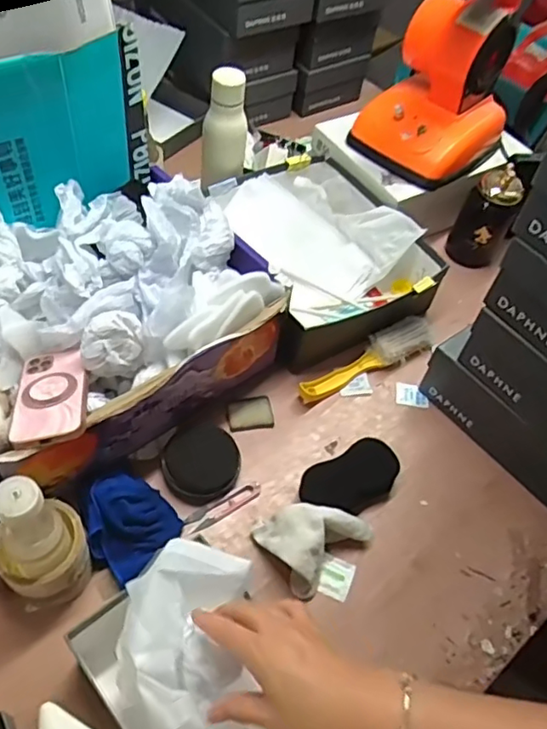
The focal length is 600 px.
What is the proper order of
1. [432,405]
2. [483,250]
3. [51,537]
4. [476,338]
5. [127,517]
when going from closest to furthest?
[51,537]
[127,517]
[476,338]
[432,405]
[483,250]

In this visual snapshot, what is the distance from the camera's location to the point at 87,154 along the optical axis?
717 millimetres

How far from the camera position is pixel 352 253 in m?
0.90

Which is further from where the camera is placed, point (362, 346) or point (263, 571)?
point (362, 346)

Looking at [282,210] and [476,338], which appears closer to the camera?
[476,338]

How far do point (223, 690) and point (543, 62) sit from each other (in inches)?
41.34

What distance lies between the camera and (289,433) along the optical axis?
77.1cm

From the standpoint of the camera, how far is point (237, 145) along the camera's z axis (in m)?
0.89

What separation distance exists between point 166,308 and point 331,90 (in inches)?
28.81

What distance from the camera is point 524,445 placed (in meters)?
0.72

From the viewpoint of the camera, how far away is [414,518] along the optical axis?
2.361ft

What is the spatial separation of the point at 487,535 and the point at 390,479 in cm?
12.9

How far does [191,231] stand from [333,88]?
63.4 cm

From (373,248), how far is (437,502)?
372 millimetres

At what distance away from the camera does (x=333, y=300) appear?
34.86 inches

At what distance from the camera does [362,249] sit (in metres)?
0.89

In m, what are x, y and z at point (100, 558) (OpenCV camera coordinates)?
(-0.184, 0.207, 0.625)

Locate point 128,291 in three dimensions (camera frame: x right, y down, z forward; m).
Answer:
(-0.167, -0.083, 0.679)

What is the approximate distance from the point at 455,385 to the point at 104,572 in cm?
47.7

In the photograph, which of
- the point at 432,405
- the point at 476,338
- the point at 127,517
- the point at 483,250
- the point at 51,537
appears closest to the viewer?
the point at 51,537

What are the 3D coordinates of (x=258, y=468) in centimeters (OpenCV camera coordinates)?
(-1.9, 12.8, 73.4)

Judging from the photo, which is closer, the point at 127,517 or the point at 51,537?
the point at 51,537

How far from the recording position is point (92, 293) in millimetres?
658
